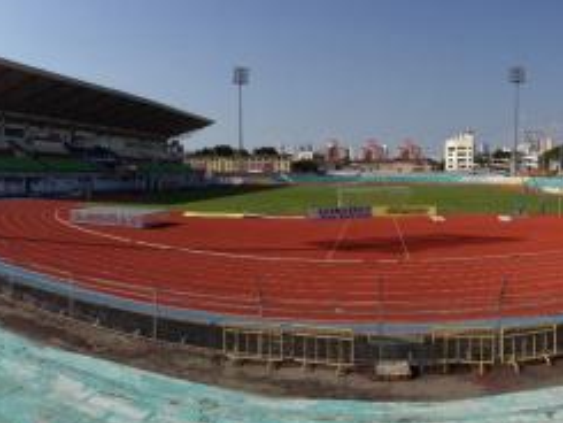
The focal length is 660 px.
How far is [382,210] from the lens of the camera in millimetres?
49455

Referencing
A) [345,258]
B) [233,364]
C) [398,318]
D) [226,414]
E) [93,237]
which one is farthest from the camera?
[93,237]

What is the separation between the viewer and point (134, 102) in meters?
82.8

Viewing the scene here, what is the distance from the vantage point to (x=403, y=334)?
1285cm

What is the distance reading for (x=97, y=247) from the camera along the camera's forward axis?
31.2 meters

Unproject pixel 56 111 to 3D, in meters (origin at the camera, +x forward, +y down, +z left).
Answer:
(80.48, -11.08, 24.28)

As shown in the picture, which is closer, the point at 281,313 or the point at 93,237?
the point at 281,313

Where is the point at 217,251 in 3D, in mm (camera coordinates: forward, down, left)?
(29707, 1761, 2619)

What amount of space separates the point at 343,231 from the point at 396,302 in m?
20.4

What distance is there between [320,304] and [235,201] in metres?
50.0

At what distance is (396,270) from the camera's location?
2321 cm

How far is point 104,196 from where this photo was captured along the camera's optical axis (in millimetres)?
74482

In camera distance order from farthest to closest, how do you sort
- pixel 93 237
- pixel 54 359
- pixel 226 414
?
pixel 93 237
pixel 54 359
pixel 226 414

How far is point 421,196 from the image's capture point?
7456 centimetres

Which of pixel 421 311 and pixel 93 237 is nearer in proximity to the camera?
pixel 421 311

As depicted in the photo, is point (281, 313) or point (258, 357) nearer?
point (258, 357)

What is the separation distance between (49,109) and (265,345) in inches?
2798

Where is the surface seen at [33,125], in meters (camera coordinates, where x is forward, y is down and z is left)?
(82.43, -9.70, 27.27)

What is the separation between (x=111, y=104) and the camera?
82.7 m

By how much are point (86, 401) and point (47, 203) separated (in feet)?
180

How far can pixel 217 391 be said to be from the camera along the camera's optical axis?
352 inches

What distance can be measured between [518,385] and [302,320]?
5671 millimetres

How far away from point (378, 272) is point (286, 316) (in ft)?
23.3
